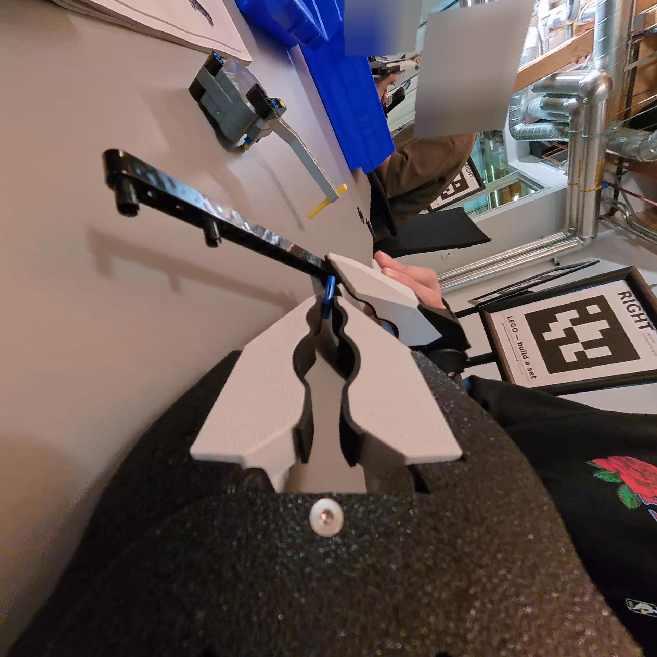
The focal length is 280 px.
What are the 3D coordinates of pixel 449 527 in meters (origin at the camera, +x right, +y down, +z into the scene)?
(0.021, 0.035, 0.049)

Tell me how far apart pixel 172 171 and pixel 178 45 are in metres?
0.098

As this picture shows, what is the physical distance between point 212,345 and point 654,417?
43.1 cm

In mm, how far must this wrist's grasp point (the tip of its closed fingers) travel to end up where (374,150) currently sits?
576

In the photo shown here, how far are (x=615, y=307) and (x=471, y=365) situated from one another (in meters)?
0.308

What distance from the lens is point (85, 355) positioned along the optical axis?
0.260 feet

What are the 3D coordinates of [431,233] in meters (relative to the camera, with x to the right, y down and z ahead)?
(0.457, -0.422, 1.221)

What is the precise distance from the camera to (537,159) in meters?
4.273

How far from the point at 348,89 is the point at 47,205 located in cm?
62.8

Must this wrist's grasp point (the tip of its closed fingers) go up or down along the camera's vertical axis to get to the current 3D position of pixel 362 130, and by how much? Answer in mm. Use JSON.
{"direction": "up", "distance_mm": 394}

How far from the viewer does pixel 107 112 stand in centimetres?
10.7

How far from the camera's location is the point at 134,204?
6.9 cm

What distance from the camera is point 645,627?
0.190 m

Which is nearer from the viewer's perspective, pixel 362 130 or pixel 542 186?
pixel 362 130

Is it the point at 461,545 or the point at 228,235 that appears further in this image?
the point at 228,235

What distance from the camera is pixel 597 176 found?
282.0 cm

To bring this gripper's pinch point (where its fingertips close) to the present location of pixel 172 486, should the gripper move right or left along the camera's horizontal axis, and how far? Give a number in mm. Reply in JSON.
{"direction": "left", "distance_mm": 33}

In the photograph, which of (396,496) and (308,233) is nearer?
(396,496)

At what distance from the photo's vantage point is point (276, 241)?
0.117 metres

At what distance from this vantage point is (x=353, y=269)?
0.516ft

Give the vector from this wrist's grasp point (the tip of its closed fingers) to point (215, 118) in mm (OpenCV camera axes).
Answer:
(-67, -111, 12)

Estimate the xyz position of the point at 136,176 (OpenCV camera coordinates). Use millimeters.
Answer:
(-49, -39, 71)

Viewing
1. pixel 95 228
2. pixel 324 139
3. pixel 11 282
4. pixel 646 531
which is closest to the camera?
pixel 11 282

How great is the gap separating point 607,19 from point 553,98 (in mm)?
730

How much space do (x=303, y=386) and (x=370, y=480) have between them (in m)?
0.163

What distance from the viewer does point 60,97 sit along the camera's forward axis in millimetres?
93

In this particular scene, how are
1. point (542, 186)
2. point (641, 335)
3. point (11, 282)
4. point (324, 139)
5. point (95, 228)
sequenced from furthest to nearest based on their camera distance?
point (542, 186) > point (641, 335) > point (324, 139) > point (95, 228) > point (11, 282)
